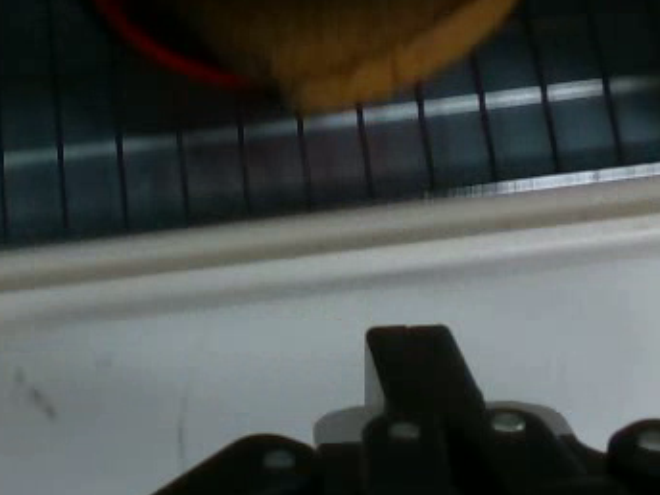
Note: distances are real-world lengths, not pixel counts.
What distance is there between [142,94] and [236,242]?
0.08 metres

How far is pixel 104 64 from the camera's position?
1.606 ft

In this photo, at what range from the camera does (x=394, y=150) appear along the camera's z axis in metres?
0.48

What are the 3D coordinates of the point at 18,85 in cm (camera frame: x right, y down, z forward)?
(-13.3, -7.0, 48.7)

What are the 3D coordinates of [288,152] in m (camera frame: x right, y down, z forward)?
(-0.017, -0.040, 0.486)

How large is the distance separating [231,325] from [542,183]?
14.1cm

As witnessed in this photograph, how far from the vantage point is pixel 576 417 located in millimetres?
483

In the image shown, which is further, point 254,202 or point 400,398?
point 254,202

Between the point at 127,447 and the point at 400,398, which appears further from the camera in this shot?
the point at 127,447

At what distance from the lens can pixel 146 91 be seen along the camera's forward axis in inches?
19.20

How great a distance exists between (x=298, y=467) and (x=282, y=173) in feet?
1.14

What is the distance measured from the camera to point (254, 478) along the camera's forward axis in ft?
0.45

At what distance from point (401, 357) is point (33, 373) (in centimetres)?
34.3

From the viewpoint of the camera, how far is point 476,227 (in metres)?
0.46

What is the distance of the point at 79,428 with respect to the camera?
18.77 inches

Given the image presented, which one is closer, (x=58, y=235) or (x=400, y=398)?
(x=400, y=398)

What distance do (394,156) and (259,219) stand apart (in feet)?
0.21

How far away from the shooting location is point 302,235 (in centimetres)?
45.9

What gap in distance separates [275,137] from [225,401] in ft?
0.37

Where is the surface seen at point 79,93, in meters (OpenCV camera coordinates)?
(-0.106, -0.066, 0.487)

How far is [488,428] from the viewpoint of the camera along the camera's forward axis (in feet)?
0.49
